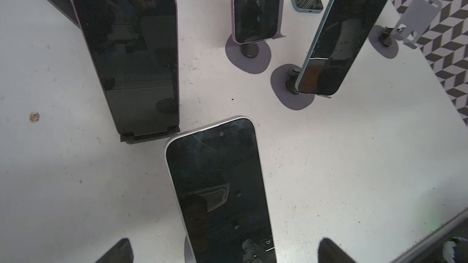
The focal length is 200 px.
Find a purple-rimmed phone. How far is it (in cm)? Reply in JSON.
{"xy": [125, 13], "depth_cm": 15.2}
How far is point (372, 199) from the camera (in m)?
0.336
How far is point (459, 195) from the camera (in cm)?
39.1
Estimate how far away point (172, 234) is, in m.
0.245
